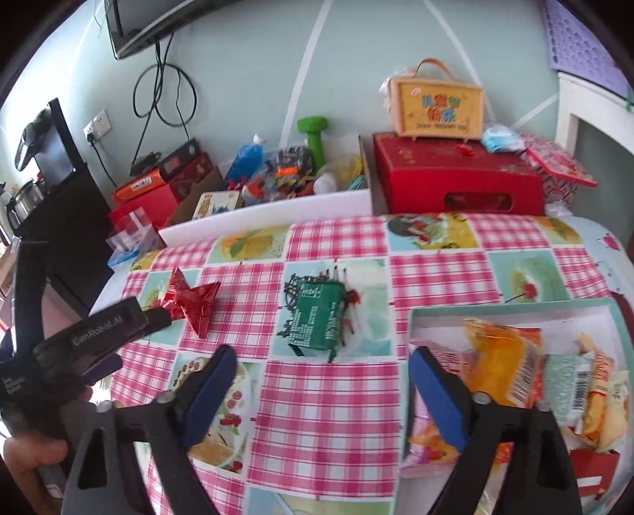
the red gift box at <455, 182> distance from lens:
34 cm
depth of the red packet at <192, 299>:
25 cm
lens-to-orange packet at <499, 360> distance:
11 cm
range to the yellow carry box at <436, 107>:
37 cm
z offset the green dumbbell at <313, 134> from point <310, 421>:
32 cm
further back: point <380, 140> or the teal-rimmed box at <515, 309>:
point <380, 140>
